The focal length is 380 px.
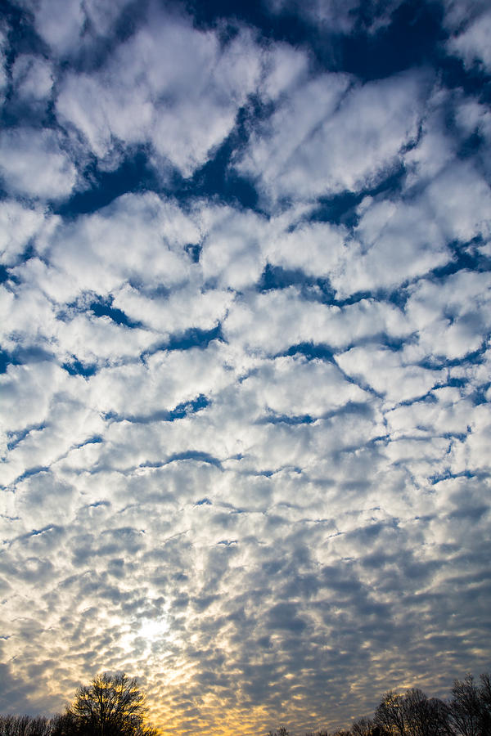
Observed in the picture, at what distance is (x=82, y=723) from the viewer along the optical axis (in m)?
52.7

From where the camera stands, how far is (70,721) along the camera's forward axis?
6669cm

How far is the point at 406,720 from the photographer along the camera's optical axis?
78.9 meters

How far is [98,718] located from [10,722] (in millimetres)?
37009

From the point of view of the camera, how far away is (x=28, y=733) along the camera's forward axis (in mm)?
72125

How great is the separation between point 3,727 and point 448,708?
86.4 metres

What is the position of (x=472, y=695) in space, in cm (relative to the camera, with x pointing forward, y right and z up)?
(7200, 4290, -6191)

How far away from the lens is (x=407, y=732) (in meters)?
77.2

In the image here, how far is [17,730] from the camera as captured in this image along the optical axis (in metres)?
71.6

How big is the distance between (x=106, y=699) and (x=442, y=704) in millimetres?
69557

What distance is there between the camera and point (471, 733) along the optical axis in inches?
2645

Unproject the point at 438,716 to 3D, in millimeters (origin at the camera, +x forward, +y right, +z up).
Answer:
(75688, 38268, -69305)

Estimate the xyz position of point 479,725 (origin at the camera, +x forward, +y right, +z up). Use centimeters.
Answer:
(6650, 4076, -6246)

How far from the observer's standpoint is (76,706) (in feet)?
176

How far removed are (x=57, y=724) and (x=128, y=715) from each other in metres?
35.5

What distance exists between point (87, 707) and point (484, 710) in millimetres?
67561

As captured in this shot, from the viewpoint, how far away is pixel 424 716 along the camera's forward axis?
76.9 m
